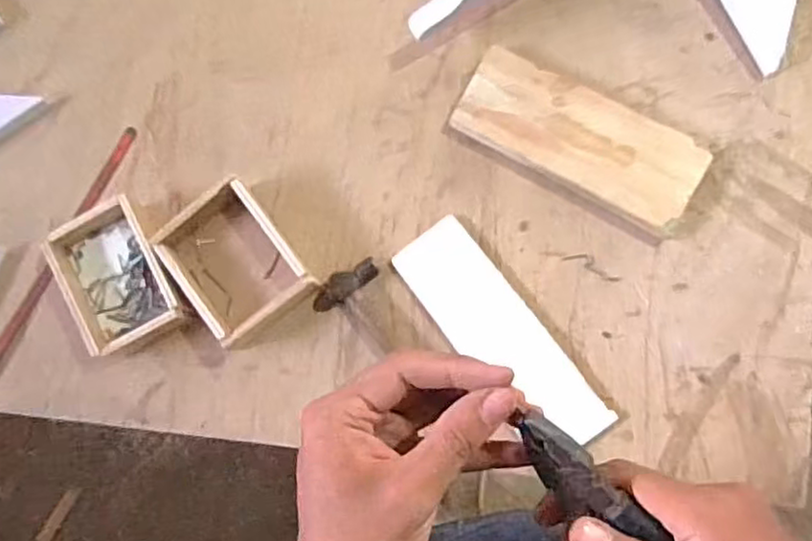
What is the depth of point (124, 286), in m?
0.635
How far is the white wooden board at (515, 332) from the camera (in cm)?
62.0
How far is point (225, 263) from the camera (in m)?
0.619
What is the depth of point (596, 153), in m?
0.610
